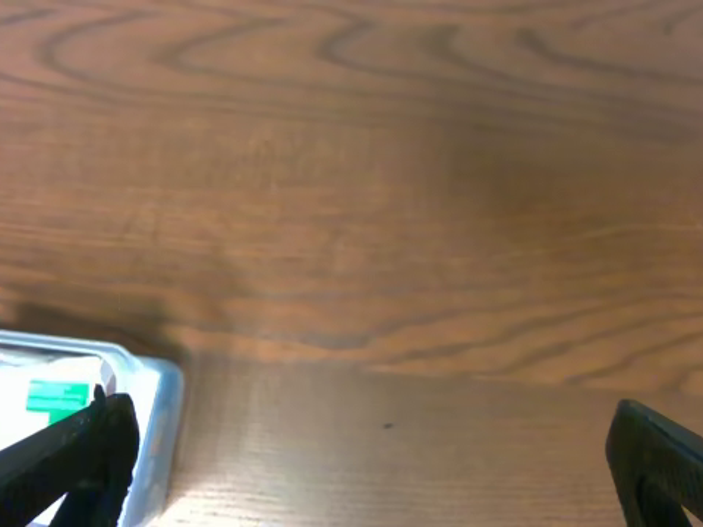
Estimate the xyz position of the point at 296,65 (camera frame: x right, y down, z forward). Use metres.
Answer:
(-0.045, -0.163, 0.391)

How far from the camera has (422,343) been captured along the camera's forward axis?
0.337m

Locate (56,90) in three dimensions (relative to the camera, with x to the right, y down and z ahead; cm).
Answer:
(-24.6, -14.5, 40.3)

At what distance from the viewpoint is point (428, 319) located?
34.0 cm

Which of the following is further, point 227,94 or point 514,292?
point 227,94

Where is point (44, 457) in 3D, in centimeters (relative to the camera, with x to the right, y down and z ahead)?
(-4.5, 2.9, 7.2)

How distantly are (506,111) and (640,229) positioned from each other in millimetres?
135

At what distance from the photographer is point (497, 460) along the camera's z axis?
0.316m

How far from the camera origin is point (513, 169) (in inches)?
14.11

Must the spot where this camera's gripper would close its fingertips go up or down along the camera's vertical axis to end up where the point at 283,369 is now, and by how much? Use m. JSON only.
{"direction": "down", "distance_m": 0.041}

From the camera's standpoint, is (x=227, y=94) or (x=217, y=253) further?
(x=227, y=94)

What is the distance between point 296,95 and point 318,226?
0.366 feet

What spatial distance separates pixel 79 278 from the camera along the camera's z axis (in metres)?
0.367

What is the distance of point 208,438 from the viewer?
0.335 meters

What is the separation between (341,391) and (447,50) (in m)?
0.282

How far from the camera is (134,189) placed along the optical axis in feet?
1.244

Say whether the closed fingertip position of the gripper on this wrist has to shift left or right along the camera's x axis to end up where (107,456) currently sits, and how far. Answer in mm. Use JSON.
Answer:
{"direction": "left", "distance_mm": 48}

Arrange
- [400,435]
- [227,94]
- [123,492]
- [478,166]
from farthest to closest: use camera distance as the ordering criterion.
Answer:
[227,94] → [478,166] → [400,435] → [123,492]

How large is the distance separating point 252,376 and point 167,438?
6.8 cm

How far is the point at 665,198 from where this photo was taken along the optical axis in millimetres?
344

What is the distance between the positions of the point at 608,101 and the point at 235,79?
0.300 metres

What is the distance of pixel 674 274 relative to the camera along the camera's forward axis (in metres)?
0.332

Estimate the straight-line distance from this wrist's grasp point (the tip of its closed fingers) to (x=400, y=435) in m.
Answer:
0.247

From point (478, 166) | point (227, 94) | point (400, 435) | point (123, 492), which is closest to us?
point (123, 492)

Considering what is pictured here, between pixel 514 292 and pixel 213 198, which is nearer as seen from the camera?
pixel 514 292

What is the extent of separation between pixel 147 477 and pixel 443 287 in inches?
9.21

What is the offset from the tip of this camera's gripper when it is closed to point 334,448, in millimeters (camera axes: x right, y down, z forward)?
(-15, 93, 232)
